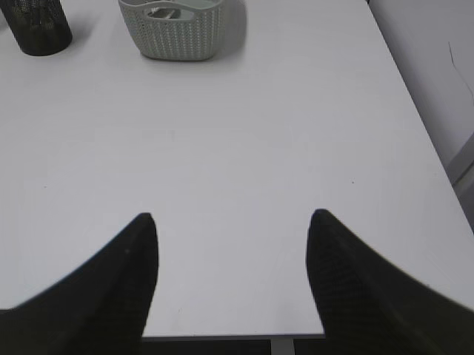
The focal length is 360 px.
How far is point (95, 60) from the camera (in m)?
0.525
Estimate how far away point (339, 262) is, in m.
0.092
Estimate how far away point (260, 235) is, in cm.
36.0
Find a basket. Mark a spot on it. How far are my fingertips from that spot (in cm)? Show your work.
Where the fingertips would meet: at (235, 240), depth ~ 12.1 cm
Basket: at (180, 29), depth ~ 47.8 cm
Forward = object depth - fingertip depth = 47.8 - 12.1 = 35.7 cm
Right of the fingertips ~ -7.5 cm
Down from the fingertips ~ -20.1 cm
Distance = sqrt(forward**2 + right**2 + down**2) = sqrt(35.7**2 + (-7.5)**2 + (-20.1)**2) = 41.7 cm
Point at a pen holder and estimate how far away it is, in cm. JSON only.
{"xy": [38, 25], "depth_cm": 50.6}
